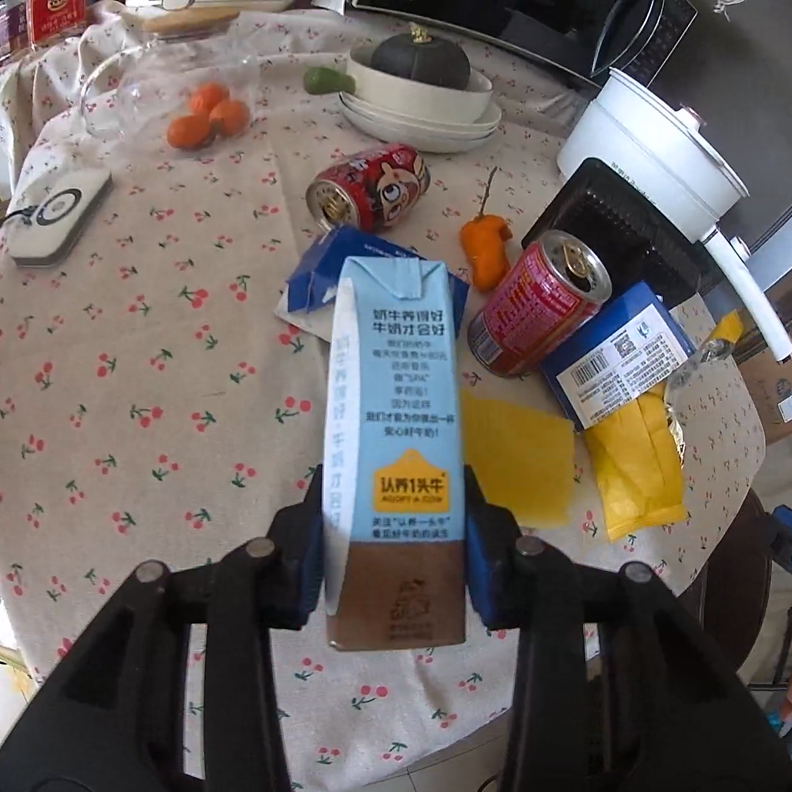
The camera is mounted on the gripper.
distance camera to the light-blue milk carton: 9.4 centimetres.
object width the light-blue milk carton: 3.6 centimetres.
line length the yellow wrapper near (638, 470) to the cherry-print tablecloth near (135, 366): 28.3 centimetres.
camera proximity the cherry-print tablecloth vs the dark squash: The cherry-print tablecloth.
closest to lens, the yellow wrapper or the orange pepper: The yellow wrapper.
